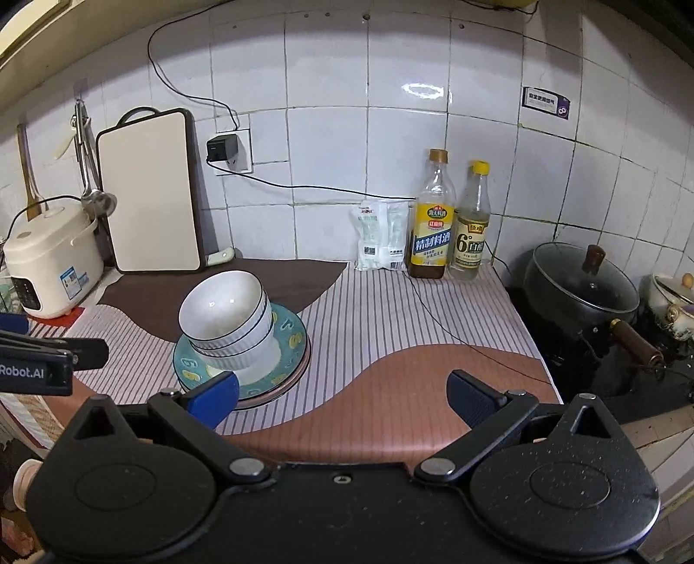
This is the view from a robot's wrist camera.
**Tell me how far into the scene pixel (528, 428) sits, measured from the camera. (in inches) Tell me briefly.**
Seen from the camera, pixel (528, 428) lies at a depth of 3.0 inches.

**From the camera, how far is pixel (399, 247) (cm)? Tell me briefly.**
From the viewpoint of this photo, pixel (399, 247) is 64.0 centimetres away.

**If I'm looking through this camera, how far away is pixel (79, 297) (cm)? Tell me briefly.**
Along the camera's viewing axis, pixel (79, 297) is 57.1 centimetres out.

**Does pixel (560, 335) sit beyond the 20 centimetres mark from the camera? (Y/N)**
Y

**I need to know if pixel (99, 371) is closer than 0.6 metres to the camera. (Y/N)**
Y

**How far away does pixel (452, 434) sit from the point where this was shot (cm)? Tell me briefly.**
In this image, the depth of pixel (452, 434) is roughly 33.1 centimetres.

